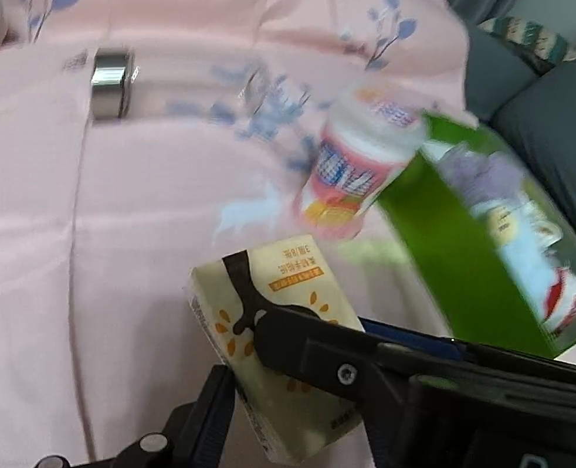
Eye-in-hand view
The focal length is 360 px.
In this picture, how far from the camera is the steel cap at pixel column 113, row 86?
25.7 centimeters

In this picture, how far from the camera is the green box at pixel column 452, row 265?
23.8 centimeters

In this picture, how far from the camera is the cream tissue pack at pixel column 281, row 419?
9.9 centimeters

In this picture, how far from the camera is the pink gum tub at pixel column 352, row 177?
22.5 centimeters

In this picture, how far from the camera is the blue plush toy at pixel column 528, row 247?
21.9 centimeters

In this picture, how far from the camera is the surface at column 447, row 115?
62.7 centimeters

